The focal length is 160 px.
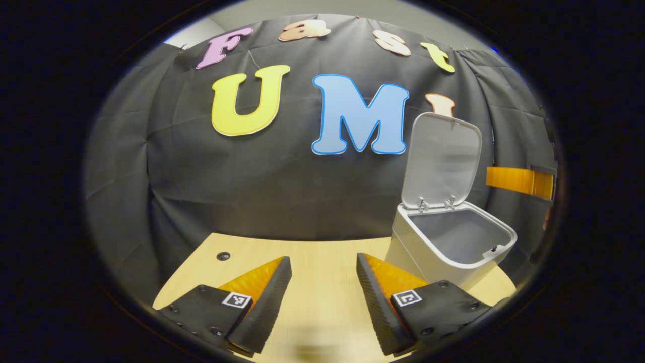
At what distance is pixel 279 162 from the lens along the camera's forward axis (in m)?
0.54

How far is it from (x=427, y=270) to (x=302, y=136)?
0.54 m

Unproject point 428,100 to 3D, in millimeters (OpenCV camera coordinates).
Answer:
(481, -441, 511)

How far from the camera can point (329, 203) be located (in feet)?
1.96

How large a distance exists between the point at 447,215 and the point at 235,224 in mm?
738

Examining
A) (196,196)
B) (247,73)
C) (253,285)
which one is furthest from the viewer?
(196,196)

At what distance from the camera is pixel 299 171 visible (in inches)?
21.85

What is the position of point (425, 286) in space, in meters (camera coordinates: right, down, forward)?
(0.064, 0.070, 0.065)

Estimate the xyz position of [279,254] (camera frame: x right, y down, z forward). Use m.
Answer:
(-0.158, 0.288, 0.538)

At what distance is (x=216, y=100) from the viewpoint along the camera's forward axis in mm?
450

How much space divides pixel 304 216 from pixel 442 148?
51.9 centimetres

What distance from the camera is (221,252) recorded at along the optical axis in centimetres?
49.3

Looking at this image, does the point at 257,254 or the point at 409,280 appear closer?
the point at 409,280

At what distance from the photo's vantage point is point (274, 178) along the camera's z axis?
55.6 cm

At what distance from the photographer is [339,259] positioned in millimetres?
522

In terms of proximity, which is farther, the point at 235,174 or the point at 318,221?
the point at 318,221

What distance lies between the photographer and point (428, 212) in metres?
0.29

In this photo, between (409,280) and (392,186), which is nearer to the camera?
(409,280)

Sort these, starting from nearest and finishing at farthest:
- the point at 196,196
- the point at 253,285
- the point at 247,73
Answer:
the point at 253,285 < the point at 247,73 < the point at 196,196

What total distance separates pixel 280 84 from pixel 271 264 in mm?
616

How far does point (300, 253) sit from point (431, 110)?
2.890ft

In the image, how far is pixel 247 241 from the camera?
1.945ft

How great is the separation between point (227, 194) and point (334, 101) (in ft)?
1.86
